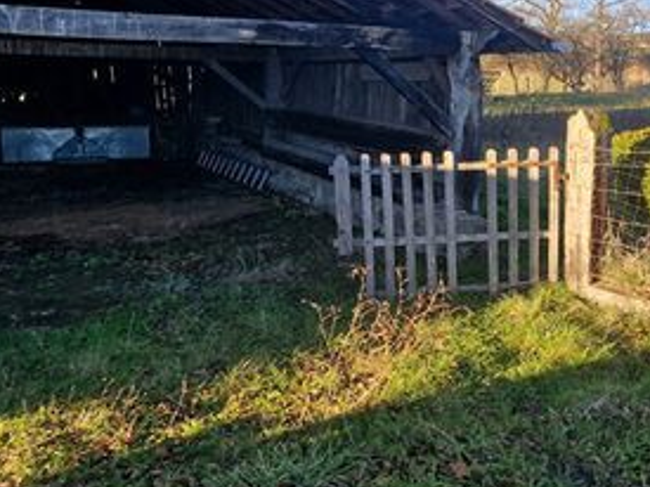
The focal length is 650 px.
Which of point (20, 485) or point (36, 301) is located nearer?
point (20, 485)

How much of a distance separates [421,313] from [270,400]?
4.68 feet

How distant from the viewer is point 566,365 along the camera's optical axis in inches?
161

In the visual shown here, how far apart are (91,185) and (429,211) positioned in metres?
7.89

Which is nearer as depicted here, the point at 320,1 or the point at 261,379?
the point at 261,379

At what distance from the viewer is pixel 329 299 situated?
5.65 metres

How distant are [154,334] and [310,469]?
2.16 metres

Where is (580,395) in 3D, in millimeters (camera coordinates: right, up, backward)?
(1515, -889, -3706)

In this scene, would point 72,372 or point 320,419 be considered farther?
point 72,372

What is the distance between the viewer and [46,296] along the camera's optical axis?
6.36 m

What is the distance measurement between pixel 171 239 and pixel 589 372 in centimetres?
526

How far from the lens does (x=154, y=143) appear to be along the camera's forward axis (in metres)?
14.5

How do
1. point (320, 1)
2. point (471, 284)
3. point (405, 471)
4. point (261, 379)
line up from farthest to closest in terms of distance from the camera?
point (320, 1), point (471, 284), point (261, 379), point (405, 471)

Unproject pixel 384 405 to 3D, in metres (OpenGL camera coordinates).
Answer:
(0.40, -0.90, -3.90)

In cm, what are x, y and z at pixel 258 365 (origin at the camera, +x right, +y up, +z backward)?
(-34, -74, -453)

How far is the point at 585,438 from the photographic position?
336 centimetres

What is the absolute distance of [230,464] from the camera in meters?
3.62

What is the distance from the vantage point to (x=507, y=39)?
21.1ft

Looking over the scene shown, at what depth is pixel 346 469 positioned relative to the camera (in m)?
3.45

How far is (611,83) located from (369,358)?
31917 millimetres

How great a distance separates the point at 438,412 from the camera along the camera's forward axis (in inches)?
148

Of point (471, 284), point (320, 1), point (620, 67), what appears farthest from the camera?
point (620, 67)

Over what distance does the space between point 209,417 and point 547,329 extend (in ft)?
7.35
